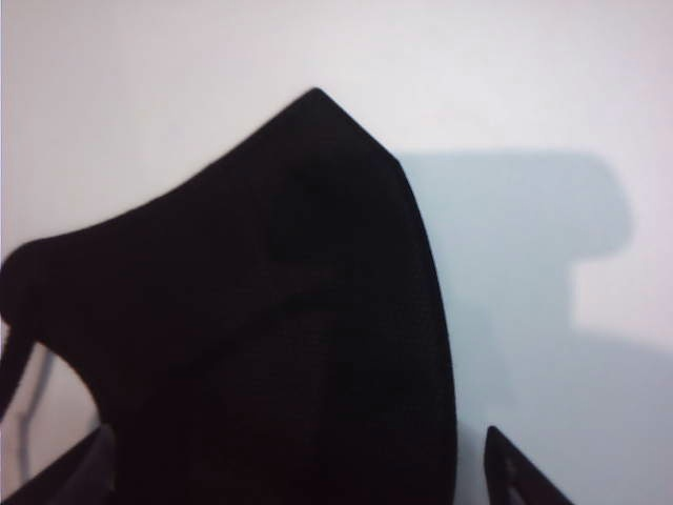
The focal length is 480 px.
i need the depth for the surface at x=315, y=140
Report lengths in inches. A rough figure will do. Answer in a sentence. The distance between the lens and the surface at x=315, y=140 is 5 inches.
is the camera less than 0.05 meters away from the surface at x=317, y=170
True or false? false
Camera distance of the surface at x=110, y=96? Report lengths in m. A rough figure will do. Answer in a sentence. From the viewpoint of this photo, the surface at x=110, y=96 is 0.14 meters away.
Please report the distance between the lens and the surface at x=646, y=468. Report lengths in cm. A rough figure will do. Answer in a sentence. Relative to the camera, the surface at x=646, y=468 sits at a depth of 11 centimeters.
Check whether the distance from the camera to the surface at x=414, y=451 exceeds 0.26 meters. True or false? false
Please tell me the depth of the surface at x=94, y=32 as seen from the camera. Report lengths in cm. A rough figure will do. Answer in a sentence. The estimated depth of the surface at x=94, y=32 from the camera is 14 centimeters.
